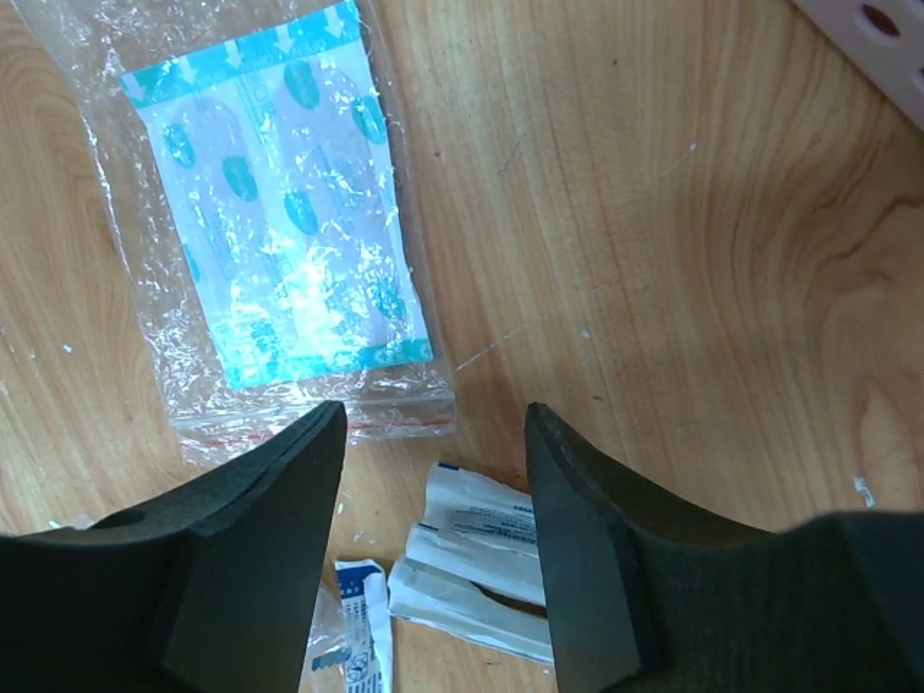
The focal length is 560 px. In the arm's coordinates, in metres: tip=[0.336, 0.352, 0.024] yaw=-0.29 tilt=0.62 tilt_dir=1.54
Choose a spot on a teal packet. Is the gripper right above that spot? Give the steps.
Teal packet: pixel (246, 130)
Where the gripper would land: (439, 406)
Offset right in the image: about -0.050 m
Offset up in the image: about 0.072 m
Image right, in the arm's axes = (cos(yaw), sin(yaw)) = (cos(-0.29), sin(-0.29)) = (0.958, -0.286)
Image up, in the arm's axes = (-sin(yaw), cos(yaw)) = (0.286, 0.958)
Move = offset right * image right + offset up * image up = -0.050 * (0.958, -0.286) + 0.072 * (0.286, 0.958) = (-0.027, 0.083) m
New position = tip + move = (0.336, 0.352) + (-0.027, 0.083) = (0.309, 0.435) m
Length of the move = sqrt((-0.027)^2 + 0.083^2) = 0.087 m
Lined up (within 0.02 m)? 0.087 >= 0.02, so no
